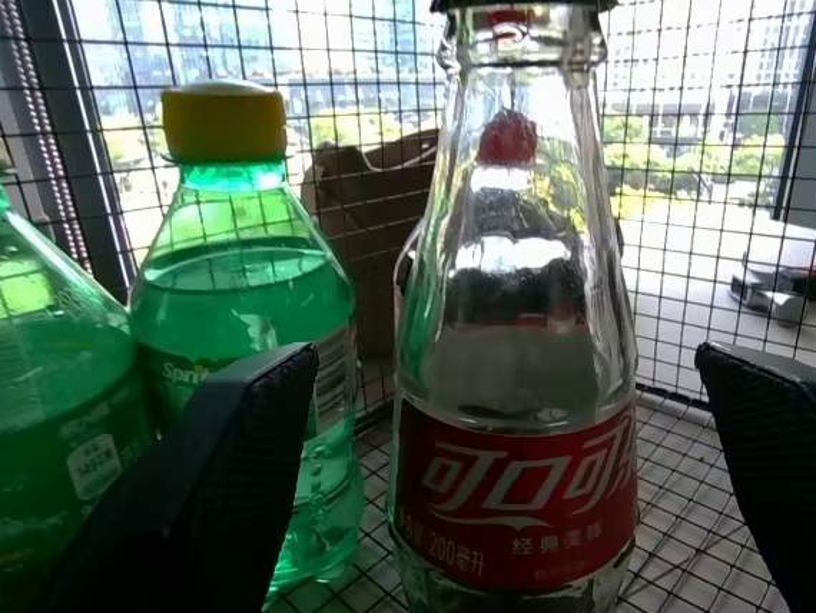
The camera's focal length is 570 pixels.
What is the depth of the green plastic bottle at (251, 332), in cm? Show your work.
Actual size: about 6.0 cm
Edge pixels: (151, 370), (354, 295)
Size in pixels = sqrt((354 - 151)^2 + (370 - 295)^2) = 216 px
Distance = focal length * actual size / size in pixels = 570 * 6.0 / 216 = 15.8 cm
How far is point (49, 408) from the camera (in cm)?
12.2
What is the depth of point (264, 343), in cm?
14.8
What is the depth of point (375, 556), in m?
0.216
